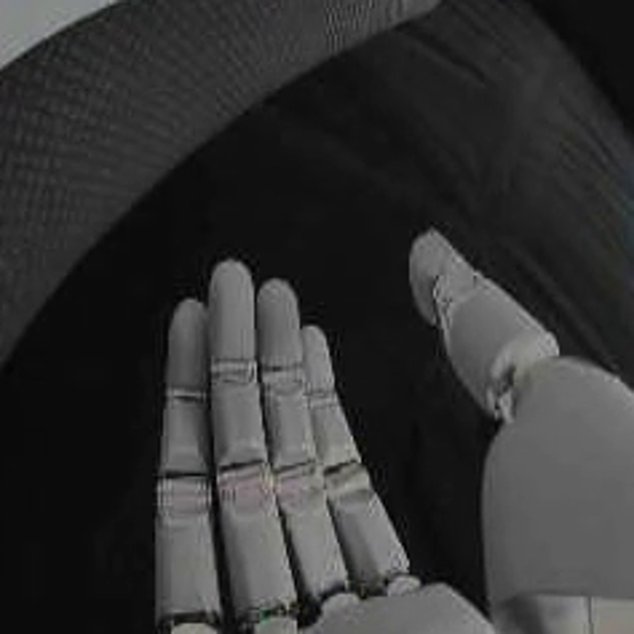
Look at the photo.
What's the z-distance of the spot at 418,135 from the camera?
95.4 cm
closest to cam between the spot at 544,44 and the spot at 563,199?
The spot at 563,199
What's farther from the viewpoint: the spot at 552,84 or the spot at 466,94?
The spot at 552,84
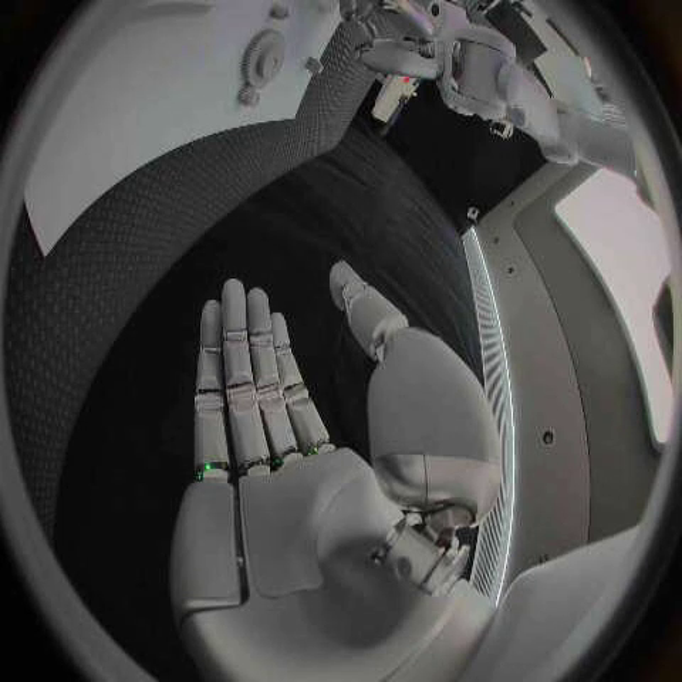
What's the z-distance of the spot at 304,260 from the camera?
78.0 cm
closest to cam between the spot at 368,219 and the spot at 486,256?
The spot at 368,219
What's farther from the viewpoint: the spot at 252,273 or the spot at 495,262?
The spot at 495,262
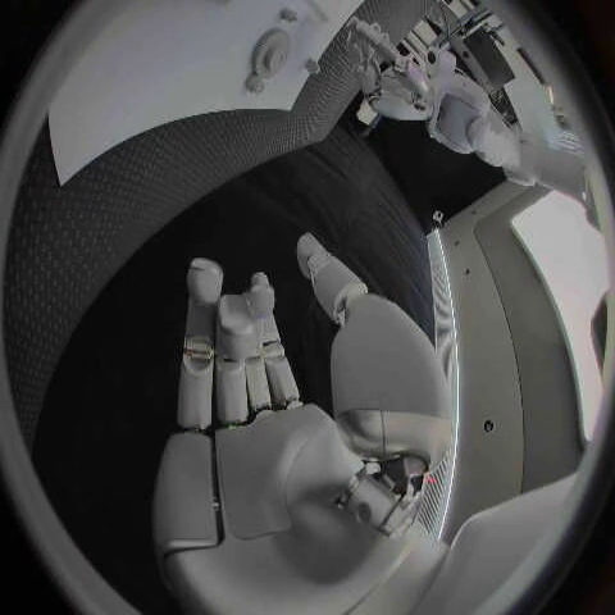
What's the z-distance of the spot at 319,400 from the camera?
69.9 cm
closest to cam between the spot at 379,159 and the spot at 377,240?
The spot at 377,240
What's farther from the viewpoint: the spot at 404,160 or the spot at 169,286?
The spot at 404,160
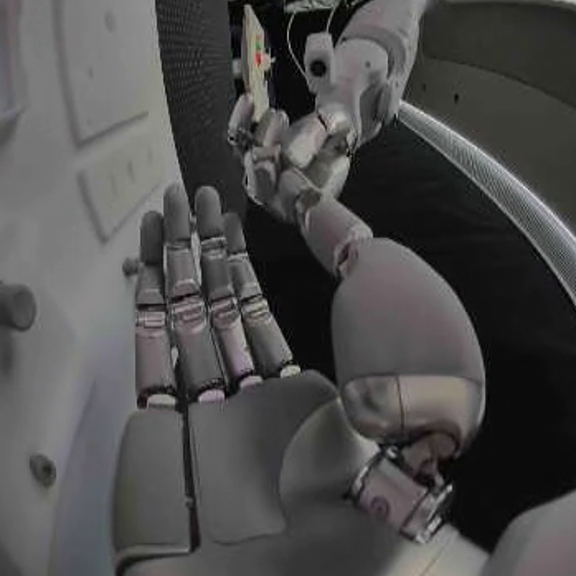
What's the z-distance of the spot at 398,202 from the camera?
127.4 cm
closest to cam between the spot at 448,254 and the spot at 479,213?
The spot at 448,254
What's farther from the viewpoint: the spot at 319,342 or the spot at 154,33?
The spot at 319,342
